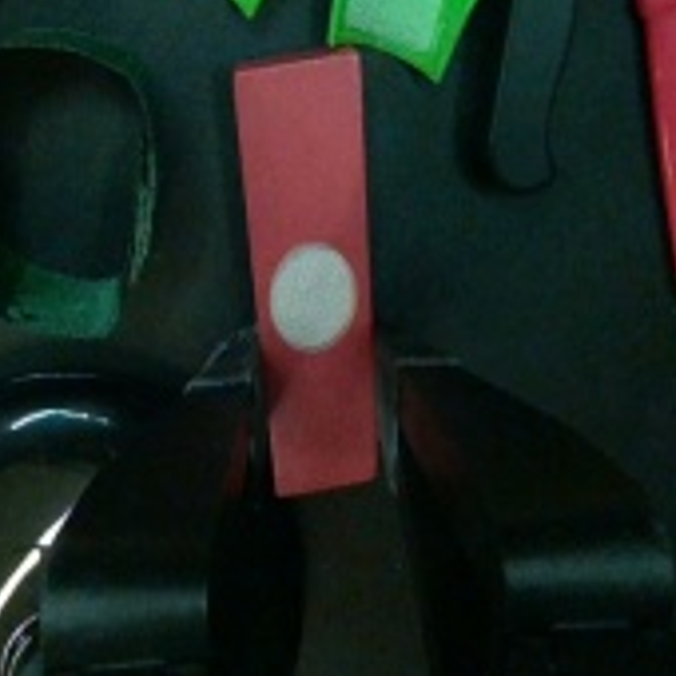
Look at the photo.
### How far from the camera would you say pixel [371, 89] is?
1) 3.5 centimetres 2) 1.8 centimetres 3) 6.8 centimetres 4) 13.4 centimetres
4

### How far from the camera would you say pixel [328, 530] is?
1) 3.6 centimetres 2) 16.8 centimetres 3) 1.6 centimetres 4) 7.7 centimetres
2

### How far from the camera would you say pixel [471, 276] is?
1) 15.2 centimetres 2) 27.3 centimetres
1

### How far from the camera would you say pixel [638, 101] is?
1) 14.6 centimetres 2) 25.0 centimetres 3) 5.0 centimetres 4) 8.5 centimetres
1

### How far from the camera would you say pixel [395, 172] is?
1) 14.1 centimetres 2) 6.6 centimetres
1

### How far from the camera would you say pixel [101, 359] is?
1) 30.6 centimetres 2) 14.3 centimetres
2

